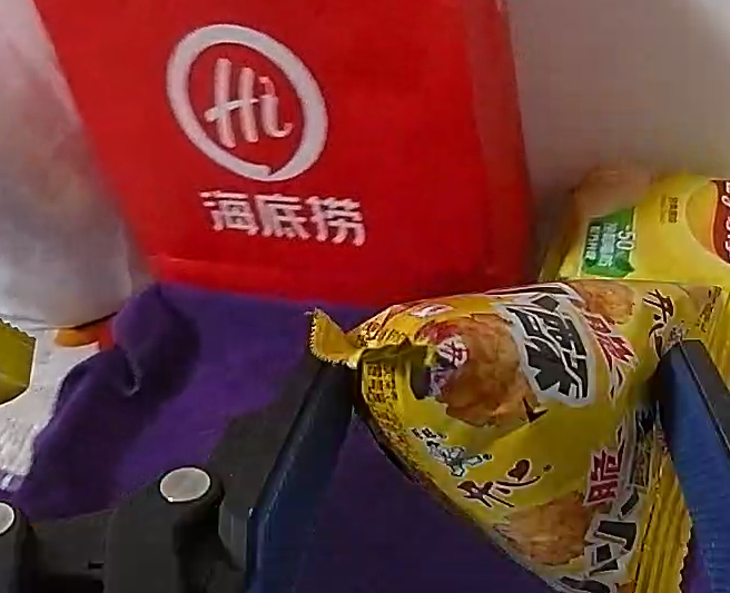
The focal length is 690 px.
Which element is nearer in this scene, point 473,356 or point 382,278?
point 473,356

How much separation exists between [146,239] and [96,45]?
132 mm

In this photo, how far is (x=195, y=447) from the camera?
361 mm

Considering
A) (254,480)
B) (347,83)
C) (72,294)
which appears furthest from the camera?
(72,294)

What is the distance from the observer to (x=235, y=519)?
0.07 meters

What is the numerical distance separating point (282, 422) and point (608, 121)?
0.34 m

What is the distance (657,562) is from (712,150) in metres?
0.33

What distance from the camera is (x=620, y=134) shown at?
0.38m

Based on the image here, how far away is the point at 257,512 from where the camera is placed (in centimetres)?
7.6

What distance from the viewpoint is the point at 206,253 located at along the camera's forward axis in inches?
15.64

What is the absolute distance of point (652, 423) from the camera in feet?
0.34

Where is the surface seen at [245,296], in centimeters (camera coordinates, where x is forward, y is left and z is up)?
(39.4, 6.9, -0.1)

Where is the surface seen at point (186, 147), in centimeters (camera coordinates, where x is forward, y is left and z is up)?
(34.1, 9.4, 7.3)

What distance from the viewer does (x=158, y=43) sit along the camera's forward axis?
297mm

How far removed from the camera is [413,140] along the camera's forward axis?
287mm

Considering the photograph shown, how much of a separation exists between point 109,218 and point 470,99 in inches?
10.62

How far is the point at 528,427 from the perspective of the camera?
0.320 ft

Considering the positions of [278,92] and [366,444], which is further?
[366,444]

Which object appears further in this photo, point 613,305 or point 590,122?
point 590,122

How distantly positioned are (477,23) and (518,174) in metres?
0.12

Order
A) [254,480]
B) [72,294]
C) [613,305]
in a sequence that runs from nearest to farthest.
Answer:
[254,480], [613,305], [72,294]

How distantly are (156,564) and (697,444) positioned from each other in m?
0.07

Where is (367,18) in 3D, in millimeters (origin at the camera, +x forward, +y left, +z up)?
(251, 1, 106)
